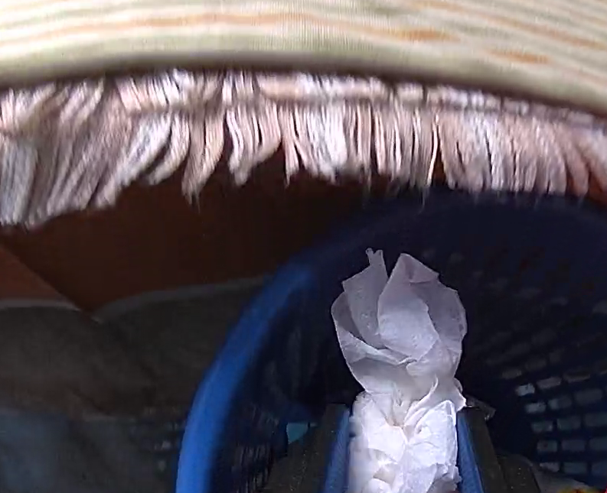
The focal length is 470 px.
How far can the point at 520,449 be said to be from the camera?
1.065ft

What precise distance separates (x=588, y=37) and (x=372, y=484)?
16.0 cm

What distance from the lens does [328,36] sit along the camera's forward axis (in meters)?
0.12

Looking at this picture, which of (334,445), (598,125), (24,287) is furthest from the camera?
(24,287)

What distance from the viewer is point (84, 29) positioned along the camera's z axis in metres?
0.11

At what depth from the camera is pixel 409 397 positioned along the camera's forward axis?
0.373 feet

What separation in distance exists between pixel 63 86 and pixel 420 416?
126 millimetres

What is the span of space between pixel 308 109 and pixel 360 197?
0.081 ft

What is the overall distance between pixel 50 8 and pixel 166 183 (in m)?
0.07

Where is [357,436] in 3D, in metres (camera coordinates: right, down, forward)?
(0.013, 0.048, 0.114)

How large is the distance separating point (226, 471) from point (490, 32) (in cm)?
15.7

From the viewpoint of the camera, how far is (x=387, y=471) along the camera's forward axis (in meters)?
0.11

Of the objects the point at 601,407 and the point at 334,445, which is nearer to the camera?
the point at 334,445

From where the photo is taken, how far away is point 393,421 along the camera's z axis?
0.376ft

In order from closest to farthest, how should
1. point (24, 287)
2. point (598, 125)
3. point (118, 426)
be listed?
1. point (598, 125)
2. point (24, 287)
3. point (118, 426)

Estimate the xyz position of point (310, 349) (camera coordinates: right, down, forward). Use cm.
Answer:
(0.2, 3.8, 17.2)

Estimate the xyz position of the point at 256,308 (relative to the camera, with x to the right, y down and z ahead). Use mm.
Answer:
(-15, 19, 147)

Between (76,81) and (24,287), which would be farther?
(24,287)

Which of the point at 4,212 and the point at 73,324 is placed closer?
the point at 4,212

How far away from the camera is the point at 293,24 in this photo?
0.12 m

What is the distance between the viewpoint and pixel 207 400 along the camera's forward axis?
135 millimetres

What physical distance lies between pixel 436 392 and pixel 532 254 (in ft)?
0.39

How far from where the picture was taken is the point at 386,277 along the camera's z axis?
0.12 meters
